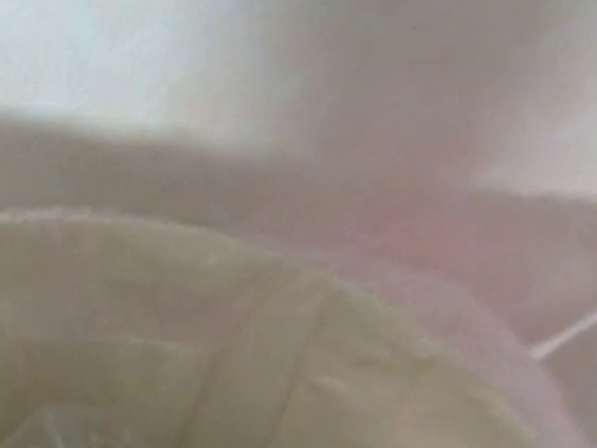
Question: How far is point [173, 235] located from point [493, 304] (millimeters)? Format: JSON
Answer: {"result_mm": 192}

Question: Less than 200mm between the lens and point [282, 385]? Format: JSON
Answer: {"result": false}

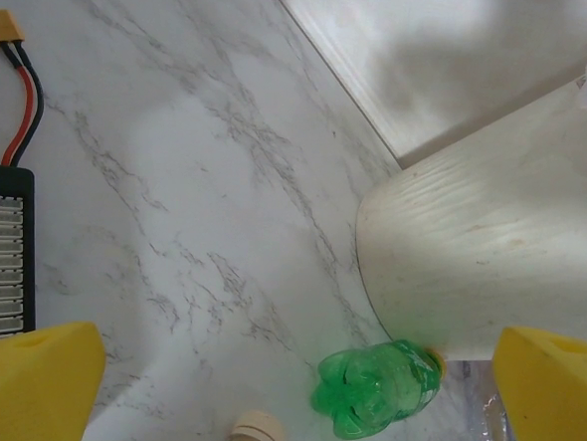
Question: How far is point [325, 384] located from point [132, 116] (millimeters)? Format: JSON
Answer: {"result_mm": 237}

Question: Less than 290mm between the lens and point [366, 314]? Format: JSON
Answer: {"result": false}

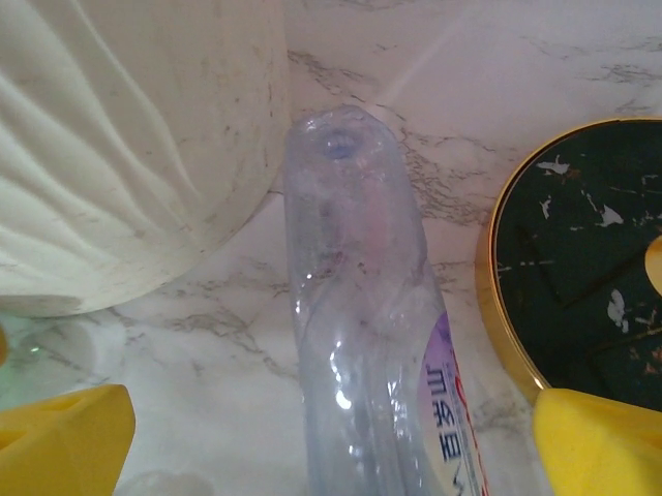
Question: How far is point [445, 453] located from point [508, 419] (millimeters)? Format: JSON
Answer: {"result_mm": 63}

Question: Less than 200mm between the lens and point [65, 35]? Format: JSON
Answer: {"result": true}

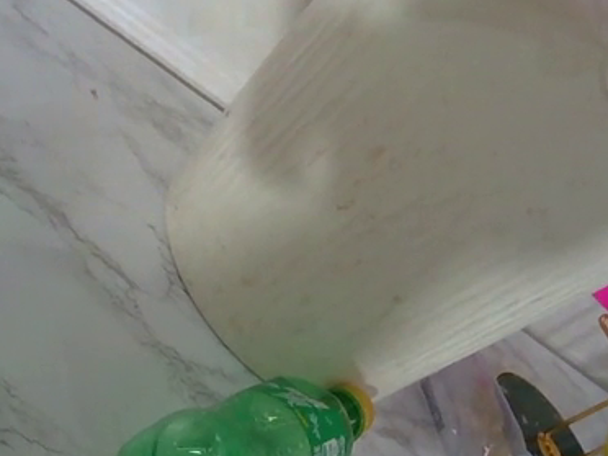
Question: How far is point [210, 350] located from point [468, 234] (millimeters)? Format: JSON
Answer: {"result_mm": 162}

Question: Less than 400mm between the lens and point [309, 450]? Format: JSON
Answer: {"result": true}

